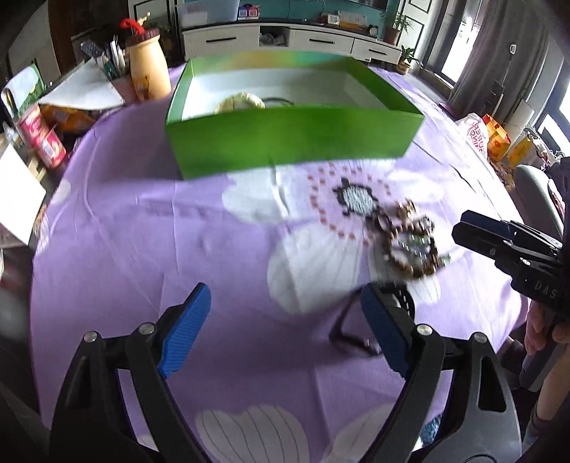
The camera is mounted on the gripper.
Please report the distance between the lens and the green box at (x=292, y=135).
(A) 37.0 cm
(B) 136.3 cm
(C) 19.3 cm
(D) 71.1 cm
C
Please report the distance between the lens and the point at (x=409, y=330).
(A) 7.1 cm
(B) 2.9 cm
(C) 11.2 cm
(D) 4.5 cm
A
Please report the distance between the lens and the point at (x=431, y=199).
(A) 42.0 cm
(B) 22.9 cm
B
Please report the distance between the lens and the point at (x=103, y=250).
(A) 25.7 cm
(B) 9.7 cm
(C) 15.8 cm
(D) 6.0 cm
C
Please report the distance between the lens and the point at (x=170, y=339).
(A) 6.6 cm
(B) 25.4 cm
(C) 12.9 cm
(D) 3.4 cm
A
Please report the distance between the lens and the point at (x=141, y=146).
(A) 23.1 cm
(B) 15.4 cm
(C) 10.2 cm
A
